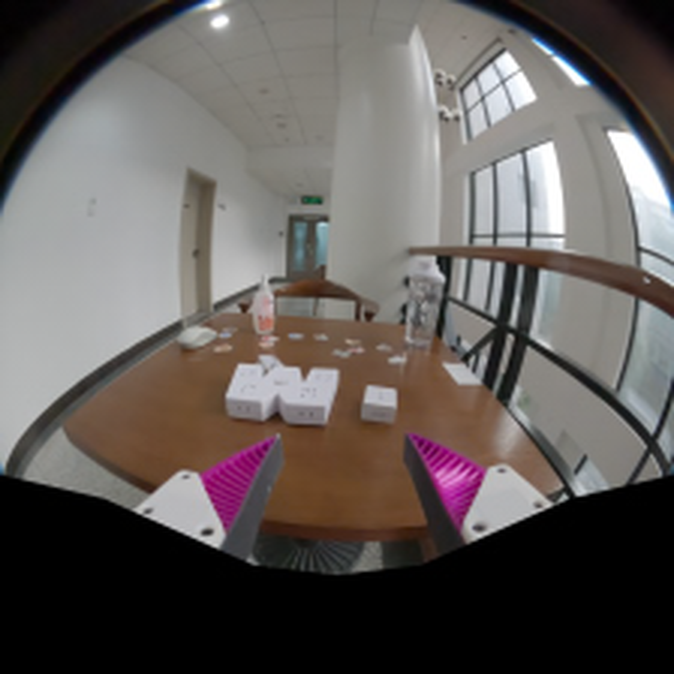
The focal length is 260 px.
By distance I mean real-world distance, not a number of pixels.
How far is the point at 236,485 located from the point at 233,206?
16.422ft

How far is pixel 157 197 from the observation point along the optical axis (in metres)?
2.006

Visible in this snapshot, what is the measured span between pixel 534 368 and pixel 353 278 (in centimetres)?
300.0

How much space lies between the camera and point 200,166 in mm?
2665

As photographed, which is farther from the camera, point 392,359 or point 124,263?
point 124,263

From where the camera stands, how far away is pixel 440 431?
0.318 m

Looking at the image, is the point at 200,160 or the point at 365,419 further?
the point at 200,160

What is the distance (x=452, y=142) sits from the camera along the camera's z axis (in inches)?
188.33

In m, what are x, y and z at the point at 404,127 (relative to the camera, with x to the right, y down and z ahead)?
(0.474, -1.471, 1.366)

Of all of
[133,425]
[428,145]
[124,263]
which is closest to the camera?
[133,425]

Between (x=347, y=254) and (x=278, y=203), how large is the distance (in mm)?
6493

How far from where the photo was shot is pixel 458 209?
208.19 inches

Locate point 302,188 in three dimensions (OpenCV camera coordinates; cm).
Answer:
(-91.4, -385.3, 604.2)

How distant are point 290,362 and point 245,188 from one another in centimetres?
527.5

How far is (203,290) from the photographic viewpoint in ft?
11.850

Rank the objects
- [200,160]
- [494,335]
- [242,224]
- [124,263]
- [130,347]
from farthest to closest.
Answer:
[242,224], [200,160], [130,347], [124,263], [494,335]

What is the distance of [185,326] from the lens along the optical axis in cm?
300.9

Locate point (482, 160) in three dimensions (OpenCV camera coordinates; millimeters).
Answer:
(3129, -3771, 4015)

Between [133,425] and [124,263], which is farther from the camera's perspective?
[124,263]

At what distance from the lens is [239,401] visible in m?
0.309

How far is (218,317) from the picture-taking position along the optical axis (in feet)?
2.607

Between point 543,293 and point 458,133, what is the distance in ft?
14.761

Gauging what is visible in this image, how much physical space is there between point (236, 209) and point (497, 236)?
17.313ft
